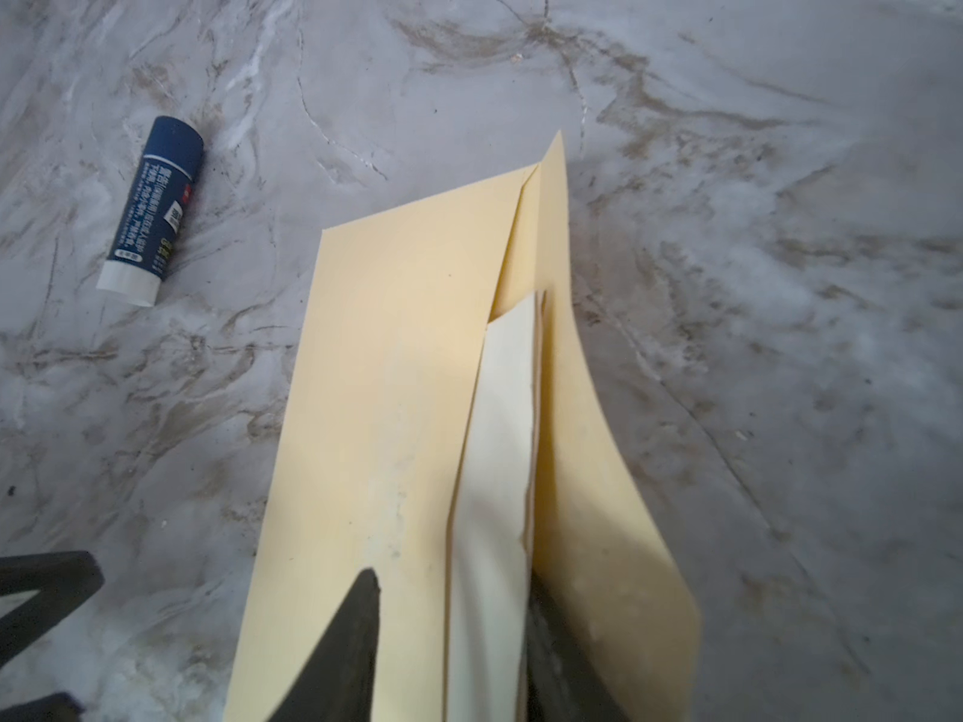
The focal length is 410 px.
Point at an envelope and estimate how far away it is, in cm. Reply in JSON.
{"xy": [425, 269], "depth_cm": 16.4}
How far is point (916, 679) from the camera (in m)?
0.096
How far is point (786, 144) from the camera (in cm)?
13.6
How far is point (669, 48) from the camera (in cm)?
15.9
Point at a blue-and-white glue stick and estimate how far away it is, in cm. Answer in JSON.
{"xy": [139, 251], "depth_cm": 21.2}
